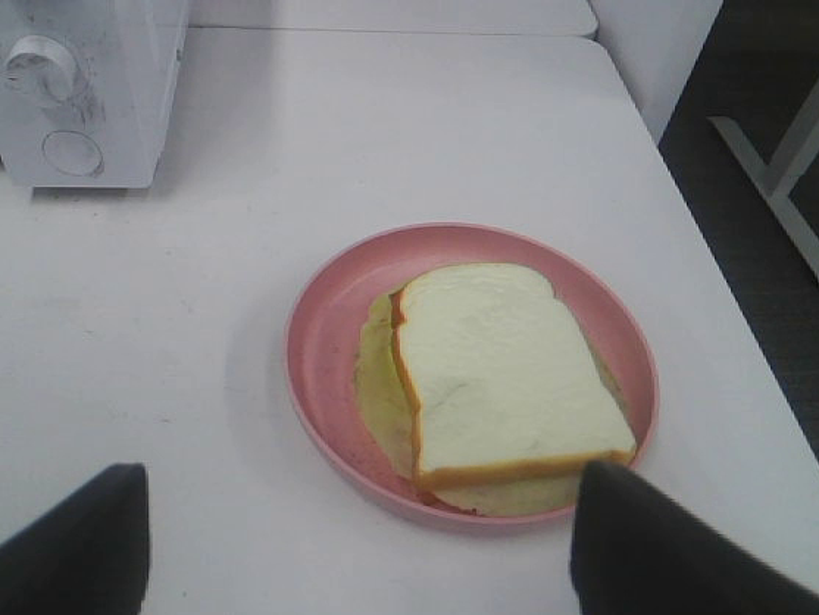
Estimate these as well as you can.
[request] To move the microwave @ (x=59, y=87) farther from the frame's centre, would a left or right pan of the camera help?
[reply] right
[request] Cutting the print down the middle and keeping only the left piece, would you still have most of the microwave @ (x=59, y=87)?
[reply] yes
